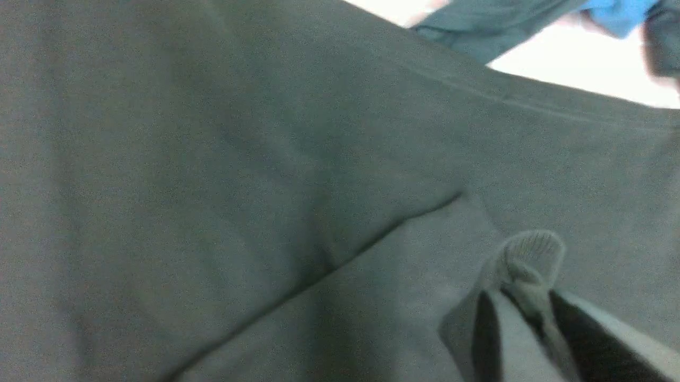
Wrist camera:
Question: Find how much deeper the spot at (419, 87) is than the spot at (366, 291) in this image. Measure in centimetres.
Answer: 5.9

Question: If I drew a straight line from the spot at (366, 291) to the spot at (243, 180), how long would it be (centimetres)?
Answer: 10.7

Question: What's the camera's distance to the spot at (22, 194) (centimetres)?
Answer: 28.9

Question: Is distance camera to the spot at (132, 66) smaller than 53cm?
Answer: yes

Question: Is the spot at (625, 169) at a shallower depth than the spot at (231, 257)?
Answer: no

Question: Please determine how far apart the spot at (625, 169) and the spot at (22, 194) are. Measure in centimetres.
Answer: 41.1

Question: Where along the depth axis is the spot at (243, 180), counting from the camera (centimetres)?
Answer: 31.8

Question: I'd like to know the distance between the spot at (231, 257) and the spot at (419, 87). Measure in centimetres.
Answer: 18.6

